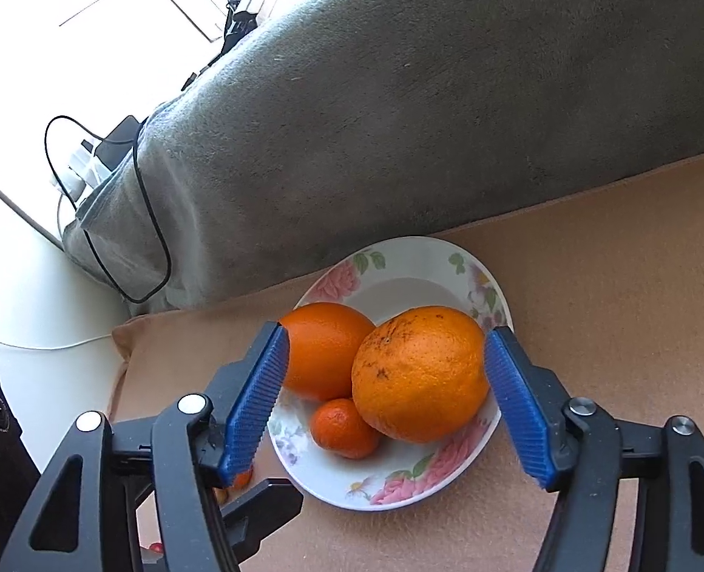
Operator: From the camera, how far is point column 632, row 263, in m?
Robot: 0.165 meters.
Operator: depth from camera for point column 304, row 472
(in m)
Robot: 0.214 meters.
Operator: Find the depth of point column 463, row 373. (in m)
Robot: 0.151 meters.
